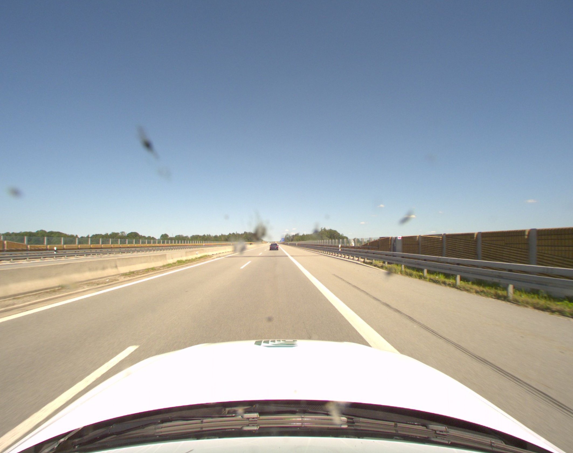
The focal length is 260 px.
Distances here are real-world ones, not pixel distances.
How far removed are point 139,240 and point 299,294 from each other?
1673 inches

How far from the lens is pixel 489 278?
770 centimetres

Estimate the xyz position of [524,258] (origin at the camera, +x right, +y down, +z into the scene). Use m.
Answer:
(7.22, 0.98, 8.36)

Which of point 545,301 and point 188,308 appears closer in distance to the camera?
point 188,308

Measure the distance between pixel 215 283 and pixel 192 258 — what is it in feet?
47.1

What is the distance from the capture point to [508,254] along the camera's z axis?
8911mm

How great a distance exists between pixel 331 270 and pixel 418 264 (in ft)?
14.1

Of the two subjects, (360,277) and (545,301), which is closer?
(545,301)

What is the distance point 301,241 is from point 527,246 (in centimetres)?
7111

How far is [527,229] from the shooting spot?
329 inches

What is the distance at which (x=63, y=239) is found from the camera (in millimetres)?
26224

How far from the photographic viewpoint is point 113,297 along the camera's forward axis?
24.2 feet

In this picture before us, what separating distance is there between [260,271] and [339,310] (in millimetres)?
8627

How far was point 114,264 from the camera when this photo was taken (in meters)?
11.8

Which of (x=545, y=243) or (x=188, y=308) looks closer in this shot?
(x=188, y=308)

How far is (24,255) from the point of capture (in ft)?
67.3

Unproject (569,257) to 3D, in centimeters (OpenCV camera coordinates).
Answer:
(728, 80, 715)

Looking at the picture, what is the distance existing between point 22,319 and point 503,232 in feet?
44.3

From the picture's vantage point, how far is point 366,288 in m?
8.46

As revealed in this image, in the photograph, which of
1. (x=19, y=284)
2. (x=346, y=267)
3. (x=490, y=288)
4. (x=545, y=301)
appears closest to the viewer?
(x=545, y=301)

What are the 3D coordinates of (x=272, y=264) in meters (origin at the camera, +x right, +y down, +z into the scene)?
(-1.07, 2.68, 18.58)

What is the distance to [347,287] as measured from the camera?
28.8 feet

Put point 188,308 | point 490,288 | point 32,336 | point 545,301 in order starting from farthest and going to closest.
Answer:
point 490,288 → point 545,301 → point 188,308 → point 32,336
